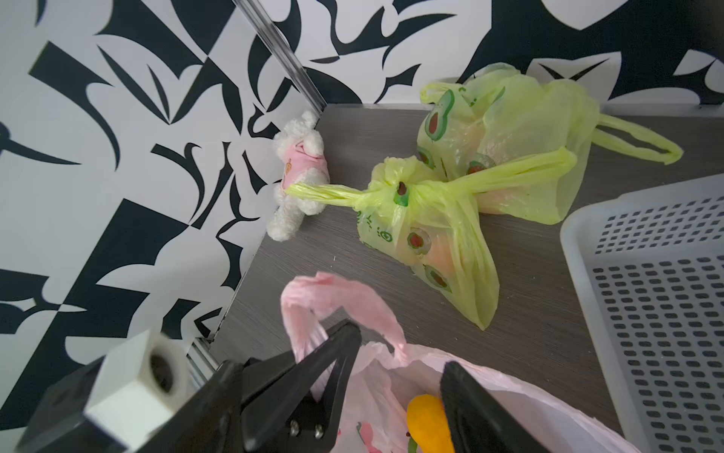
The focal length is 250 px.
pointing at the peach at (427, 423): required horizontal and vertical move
9.6 centimeters right, 25.5 centimeters down
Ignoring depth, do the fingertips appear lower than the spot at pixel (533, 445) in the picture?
no
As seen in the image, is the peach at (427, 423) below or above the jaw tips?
below
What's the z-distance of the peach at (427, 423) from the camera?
31.5 centimeters
